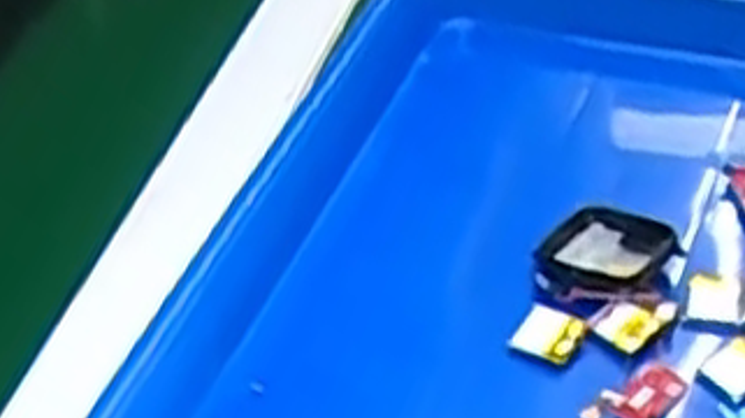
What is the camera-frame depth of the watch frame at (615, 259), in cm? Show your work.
Edge pixels: (533, 256), (680, 248)
Actual span across the line of sight ≈ 5.2 cm
Span in pixels = √((680 - 533)² + (256 - 248)²) = 147 px
Focal length ≈ 1470 px
Distance = focal length × actual span / span in pixels = 1470 × 5.2 / 147 = 52.0 cm
